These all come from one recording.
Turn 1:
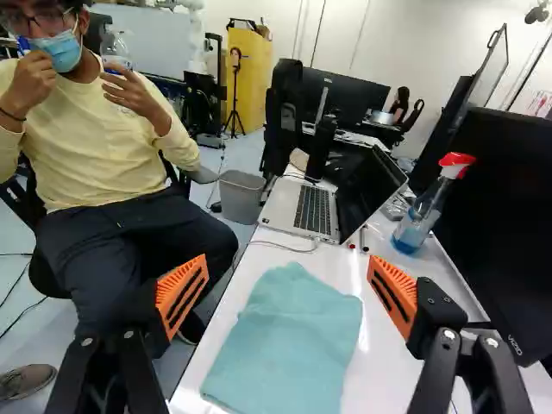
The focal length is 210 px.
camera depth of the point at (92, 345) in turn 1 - 9.9 centimetres
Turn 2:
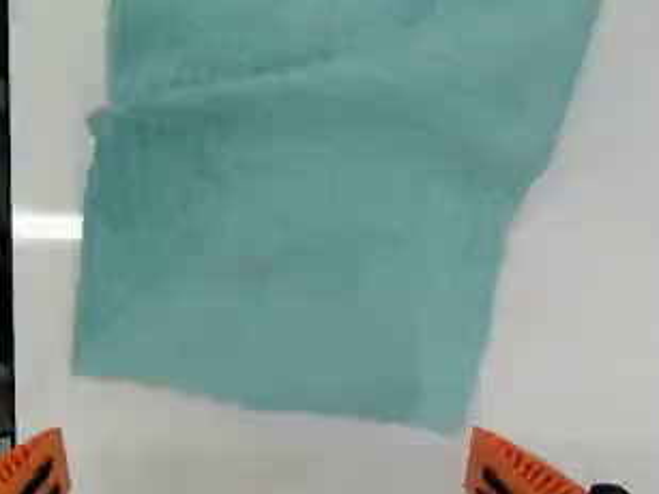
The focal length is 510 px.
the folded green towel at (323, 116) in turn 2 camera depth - 20.0 centimetres
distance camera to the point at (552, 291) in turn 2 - 23.6 centimetres
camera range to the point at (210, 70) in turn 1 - 284.1 centimetres
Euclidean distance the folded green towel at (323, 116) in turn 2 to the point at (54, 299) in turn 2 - 13.1 centimetres
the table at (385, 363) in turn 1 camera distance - 31.6 centimetres
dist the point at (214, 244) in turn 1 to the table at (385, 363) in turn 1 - 57.0 centimetres
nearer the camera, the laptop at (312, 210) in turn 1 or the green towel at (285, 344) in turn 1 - the green towel
